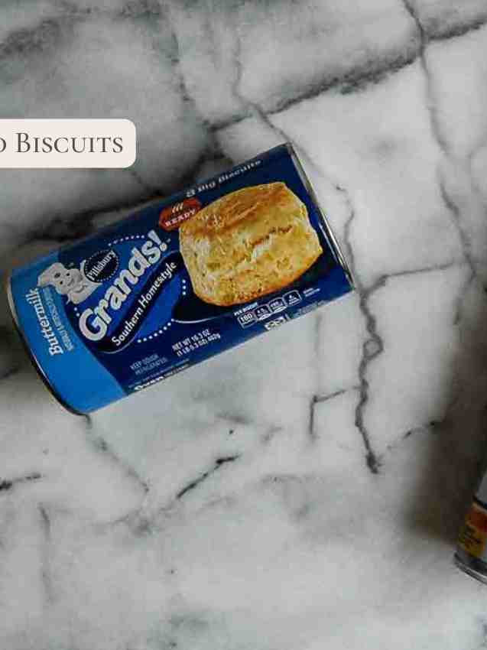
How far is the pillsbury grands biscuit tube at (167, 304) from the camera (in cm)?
58.4
